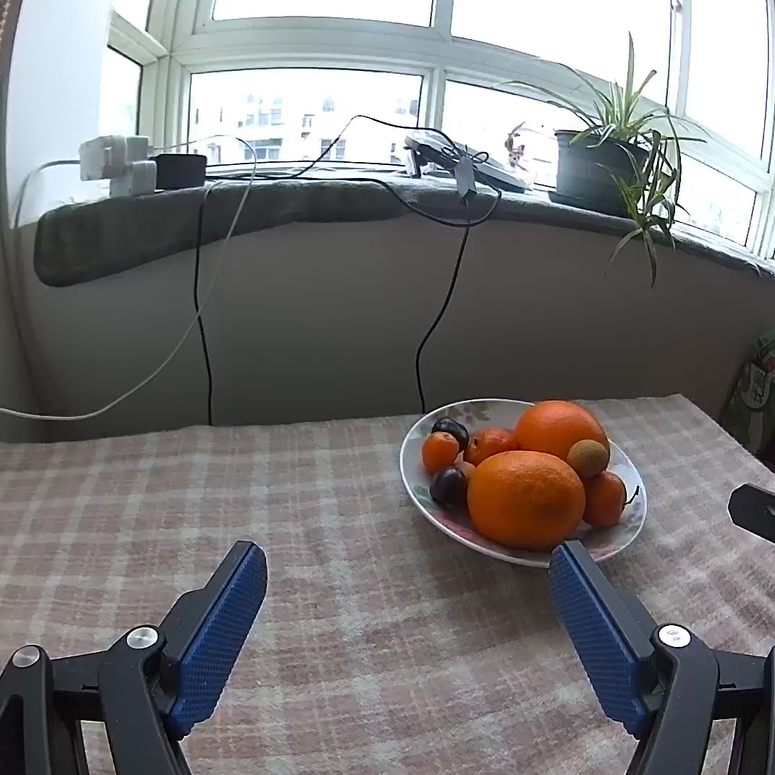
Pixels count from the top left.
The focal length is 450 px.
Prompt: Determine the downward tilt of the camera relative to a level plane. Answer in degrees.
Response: 28 degrees

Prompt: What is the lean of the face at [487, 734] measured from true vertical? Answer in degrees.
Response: 90 degrees

